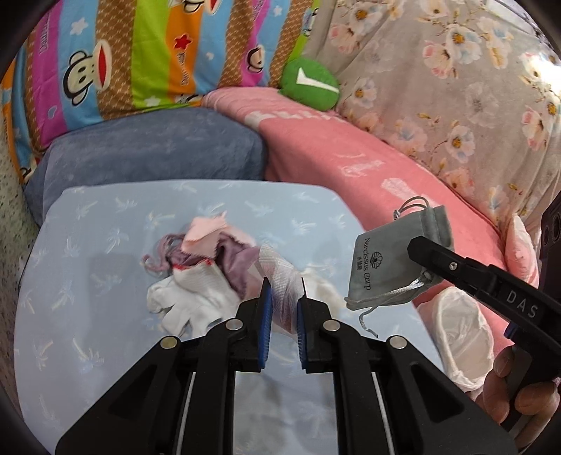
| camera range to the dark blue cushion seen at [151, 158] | 43.6 cm. |
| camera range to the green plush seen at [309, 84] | 96.4 cm. |
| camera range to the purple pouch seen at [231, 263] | 23.8 cm. |
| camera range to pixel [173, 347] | 6.2 cm. |
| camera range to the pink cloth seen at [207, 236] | 24.2 cm. |
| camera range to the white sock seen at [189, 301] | 21.5 cm. |
